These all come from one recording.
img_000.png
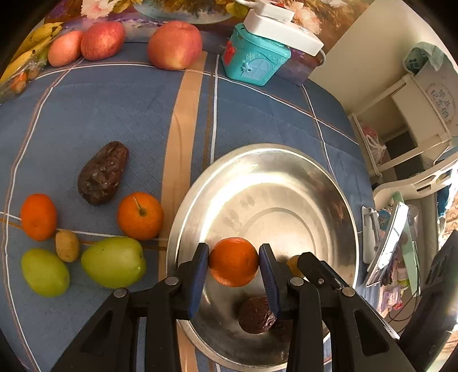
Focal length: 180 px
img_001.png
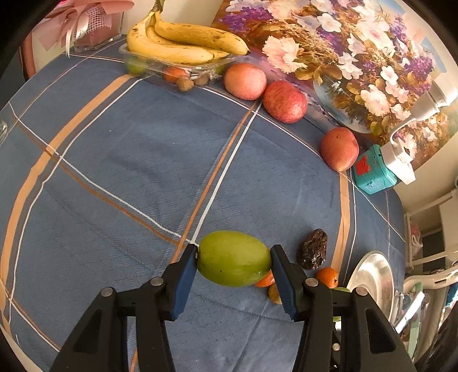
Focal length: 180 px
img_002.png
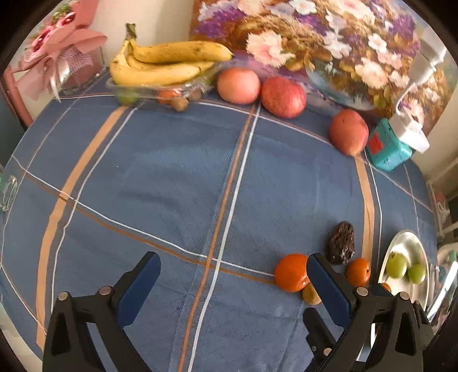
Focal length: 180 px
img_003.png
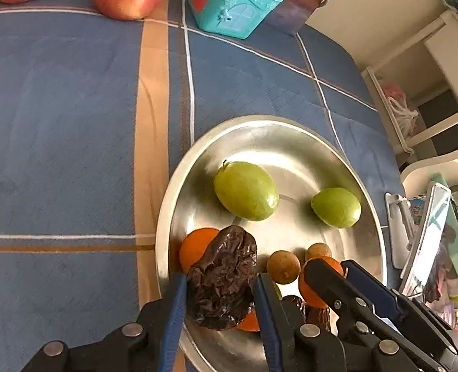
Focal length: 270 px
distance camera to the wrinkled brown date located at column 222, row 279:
0.12 meters
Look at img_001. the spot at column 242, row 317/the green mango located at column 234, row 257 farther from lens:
The spot at column 242, row 317
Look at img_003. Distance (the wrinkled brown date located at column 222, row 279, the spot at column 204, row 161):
0.08 meters
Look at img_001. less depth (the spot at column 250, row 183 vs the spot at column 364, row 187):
The spot at column 250, row 183
